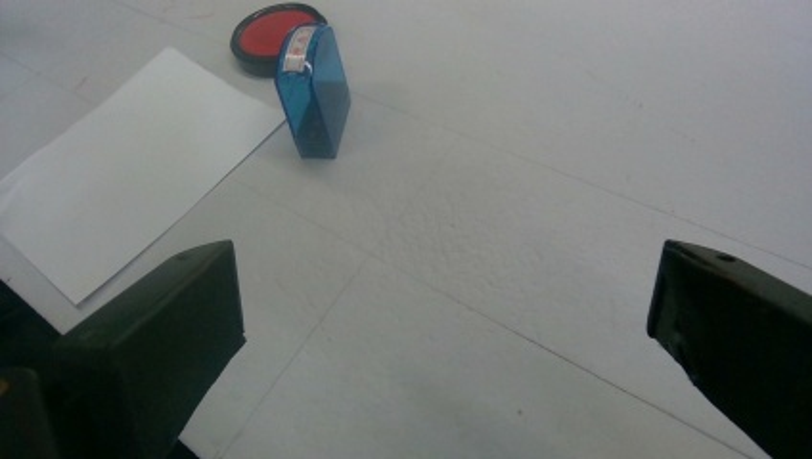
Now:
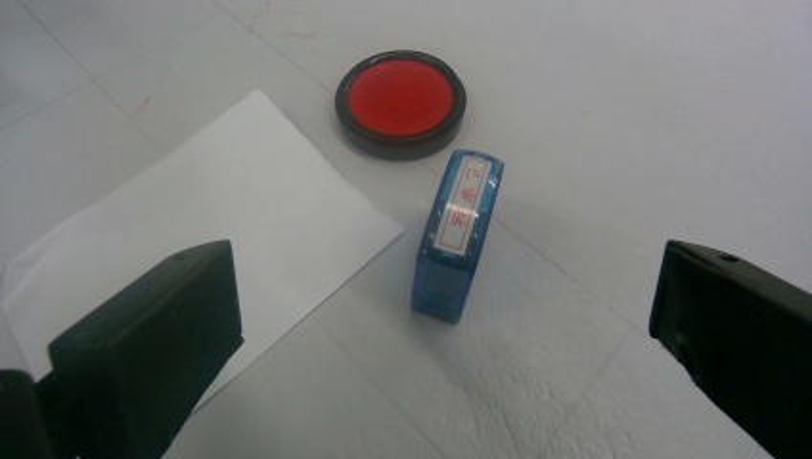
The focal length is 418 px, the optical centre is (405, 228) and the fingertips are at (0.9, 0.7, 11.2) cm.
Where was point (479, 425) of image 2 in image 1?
[355, 210]
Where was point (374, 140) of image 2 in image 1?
[261, 62]
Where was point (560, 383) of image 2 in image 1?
[411, 175]
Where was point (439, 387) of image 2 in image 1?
[325, 195]
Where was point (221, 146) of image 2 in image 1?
[143, 86]
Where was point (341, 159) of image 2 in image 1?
[240, 83]
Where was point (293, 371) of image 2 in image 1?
[217, 211]
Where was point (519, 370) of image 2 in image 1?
[382, 174]
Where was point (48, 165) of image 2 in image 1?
[11, 132]
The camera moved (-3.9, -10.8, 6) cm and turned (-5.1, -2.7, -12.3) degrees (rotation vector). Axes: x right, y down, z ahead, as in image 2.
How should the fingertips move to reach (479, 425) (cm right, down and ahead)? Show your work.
In image 1: (355, 210)
Lens distortion: small
Corrected for the turn = (355, 210) rotated by (5.1, 2.7, 12.3) degrees = (383, 165)
Parallax in y = 165 − 425 = -260 px
Pixels from centre = 165 − 228 = -63 px
Depth = (focal length × move down − pixels from centre × move ahead) ÷ parallax = (418 × (-10.8) − (-63) × 6) ÷ (-260) = (-4514.4 − (-378)) ÷ (-260) = -4136.4 ÷ (-260) = 15.9 cm
Right of the camera = (x − centre x) × depth ÷ focal length = (479 − 405) × 15.9 ÷ 418 = 2.8 cm
Down from the camera = (y − centre y) × depth ÷ focal length = (425 − 228) × 15.9 ÷ 418 = 7.5 cm
From the fingertips = (right, down, depth) − fingertips = (2.8, 7.5, 15.9) − (0.9, 0.7, 11.2) = (1.9, 6.8, 4.7) cm
Would the fingertips close on that exact spot? no
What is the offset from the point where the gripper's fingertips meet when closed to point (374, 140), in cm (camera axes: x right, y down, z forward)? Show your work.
In image 1: (261, 62)
Lens distortion: small
Corrected for the turn = (261, 62) rotated by (5.1, 2.7, 12.3) degrees = (320, -6)
Parallax in y = -6 − 140 = -146 px
Pixels from centre = -6 − 228 = -234 px
Depth = (focal length × move down − pixels from centre × move ahead) ÷ parallax = (418 × (-10.8) − (-234) × 6) ÷ (-146) = (-4514.4 − (-1404)) ÷ (-146) = -3110.4 ÷ (-146) = 21.3 cm
Right of the camera = (x − centre x) × depth ÷ focal length = (374 − 405) × 21.3 ÷ 418 = -1.6 cm
Down from the camera = (y − centre y) × depth ÷ focal length = (140 − 228) × 21.3 ÷ 418 = -4.5 cm
From the fingertips = (right, down, depth) − fingertips = (-1.6, -4.5, 21.3) − (0.9, 0.7, 11.2) = (-2.5, -5.2, 10.1) cm
Would the fingertips close on that exact spot? no
